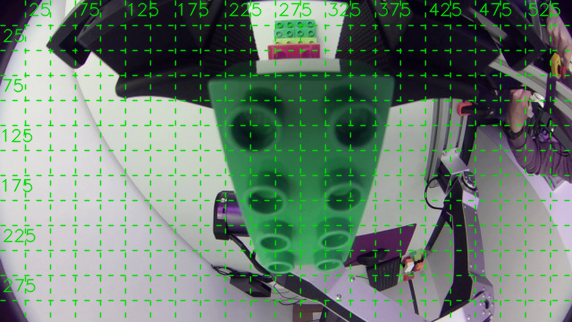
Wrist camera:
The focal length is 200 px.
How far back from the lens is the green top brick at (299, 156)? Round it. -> 6 centimetres
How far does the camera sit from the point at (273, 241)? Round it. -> 8 centimetres
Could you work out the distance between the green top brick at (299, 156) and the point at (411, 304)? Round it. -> 288 centimetres
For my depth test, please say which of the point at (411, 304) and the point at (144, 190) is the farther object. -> the point at (411, 304)
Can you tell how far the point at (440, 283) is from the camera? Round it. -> 177 centimetres
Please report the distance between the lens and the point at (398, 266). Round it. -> 80 centimetres
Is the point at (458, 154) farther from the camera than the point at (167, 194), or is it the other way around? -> the point at (167, 194)
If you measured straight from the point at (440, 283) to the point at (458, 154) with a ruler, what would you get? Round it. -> 250 centimetres
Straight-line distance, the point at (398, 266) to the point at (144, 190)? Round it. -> 110 centimetres
